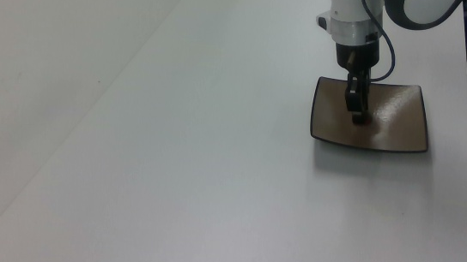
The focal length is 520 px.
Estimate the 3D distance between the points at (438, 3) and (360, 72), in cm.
21.2
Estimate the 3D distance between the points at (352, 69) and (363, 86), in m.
0.050
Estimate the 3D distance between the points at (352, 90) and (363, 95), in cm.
4.7
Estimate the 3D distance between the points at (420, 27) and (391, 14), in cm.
4.8
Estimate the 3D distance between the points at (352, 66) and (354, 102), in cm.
6.7
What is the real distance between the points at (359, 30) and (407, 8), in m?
0.125
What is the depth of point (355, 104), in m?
0.960
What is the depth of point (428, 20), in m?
0.782
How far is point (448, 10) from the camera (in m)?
0.780
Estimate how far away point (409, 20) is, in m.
0.791
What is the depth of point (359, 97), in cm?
94.2
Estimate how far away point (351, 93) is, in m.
0.944
